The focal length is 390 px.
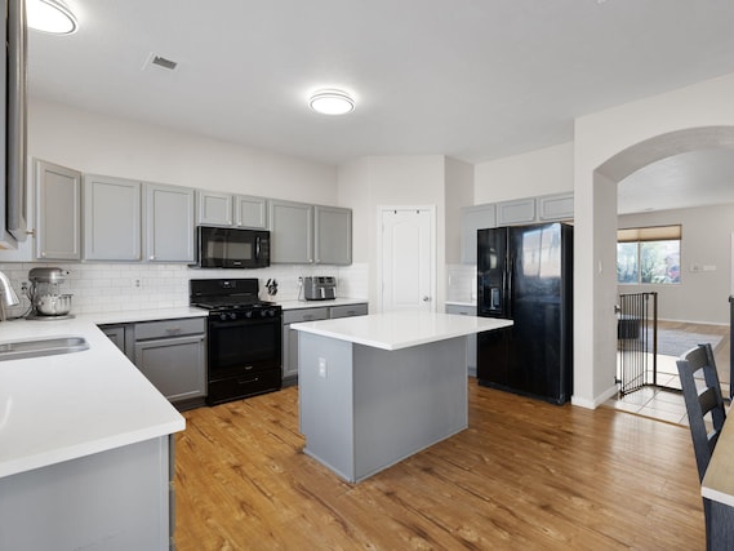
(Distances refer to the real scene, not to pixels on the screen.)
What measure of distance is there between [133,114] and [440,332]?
3.41 m

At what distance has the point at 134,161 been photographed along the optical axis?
383 cm

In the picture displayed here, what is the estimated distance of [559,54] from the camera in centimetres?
259

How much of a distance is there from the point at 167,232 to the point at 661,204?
9.17m

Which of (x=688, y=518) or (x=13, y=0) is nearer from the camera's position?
(x=13, y=0)

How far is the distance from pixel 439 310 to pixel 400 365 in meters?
2.28

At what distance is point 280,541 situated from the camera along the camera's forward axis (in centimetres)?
186

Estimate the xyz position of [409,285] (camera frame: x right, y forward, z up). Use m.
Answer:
(0.53, 4.89, -0.13)

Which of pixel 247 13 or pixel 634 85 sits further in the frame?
pixel 634 85

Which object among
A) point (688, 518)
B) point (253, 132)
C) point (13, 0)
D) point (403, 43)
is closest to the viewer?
point (13, 0)

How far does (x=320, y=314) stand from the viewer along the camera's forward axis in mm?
4483

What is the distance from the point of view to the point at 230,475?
2.44 meters

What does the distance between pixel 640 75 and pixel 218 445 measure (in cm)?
407

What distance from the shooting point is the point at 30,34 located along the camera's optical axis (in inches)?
96.1

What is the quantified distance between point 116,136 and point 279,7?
95.8 inches

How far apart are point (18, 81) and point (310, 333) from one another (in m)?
2.07

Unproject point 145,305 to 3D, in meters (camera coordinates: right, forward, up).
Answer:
(-2.18, 3.91, -0.29)

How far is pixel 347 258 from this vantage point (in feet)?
16.9

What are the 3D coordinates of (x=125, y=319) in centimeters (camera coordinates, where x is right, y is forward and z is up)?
(-195, 322, -35)

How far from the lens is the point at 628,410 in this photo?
136 inches

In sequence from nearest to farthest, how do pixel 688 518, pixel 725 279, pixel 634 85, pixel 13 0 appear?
1. pixel 13 0
2. pixel 688 518
3. pixel 634 85
4. pixel 725 279

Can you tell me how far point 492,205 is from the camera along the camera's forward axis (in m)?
4.66

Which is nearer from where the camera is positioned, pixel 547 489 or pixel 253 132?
pixel 547 489
